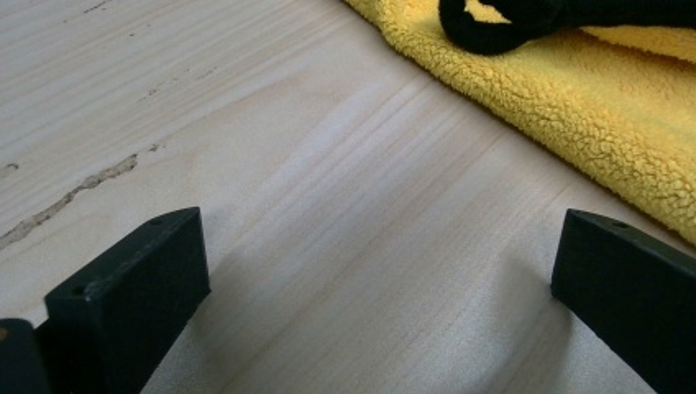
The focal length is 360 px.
depth from camera for pixel (206, 284)
Reply in plain English.
Answer:
Roughly 9.2 cm.
depth from camera for pixel (315, 335)
Reply in plain English.
Answer:
Roughly 9.1 cm.
depth from camera for pixel (501, 207)
Reply in plain English.
Answer:
Roughly 10.7 cm.
